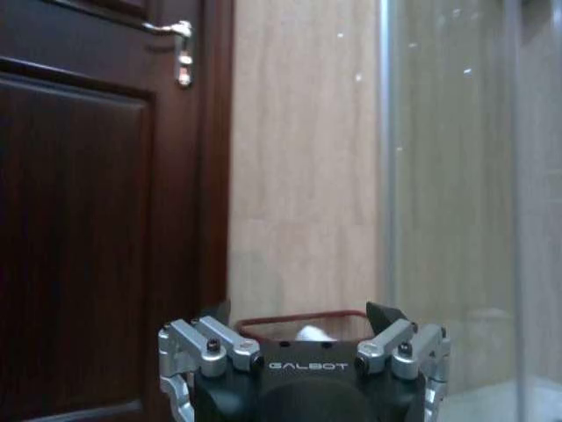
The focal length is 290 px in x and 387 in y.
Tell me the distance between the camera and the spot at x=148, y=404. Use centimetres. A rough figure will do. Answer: Close to 76 cm.
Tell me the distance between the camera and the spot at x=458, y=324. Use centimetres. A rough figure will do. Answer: Close to 72 cm.
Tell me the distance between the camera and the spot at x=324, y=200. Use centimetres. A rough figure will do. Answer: Close to 88 cm.
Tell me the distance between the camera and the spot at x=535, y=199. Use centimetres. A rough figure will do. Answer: Close to 59 cm.
